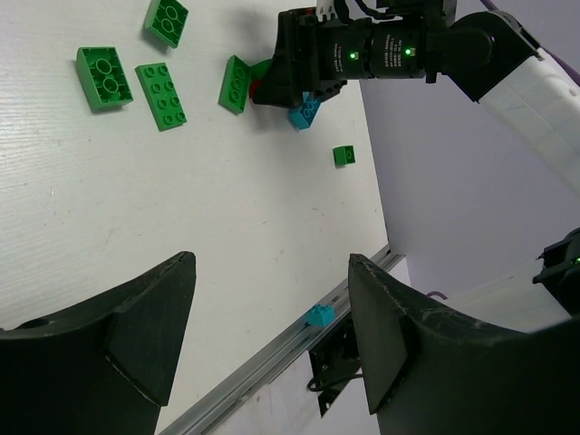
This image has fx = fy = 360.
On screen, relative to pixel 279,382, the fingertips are higher.
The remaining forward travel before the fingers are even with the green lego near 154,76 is 10in.
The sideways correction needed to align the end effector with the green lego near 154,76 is 5in to the left.
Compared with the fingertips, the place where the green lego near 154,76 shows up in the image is higher.
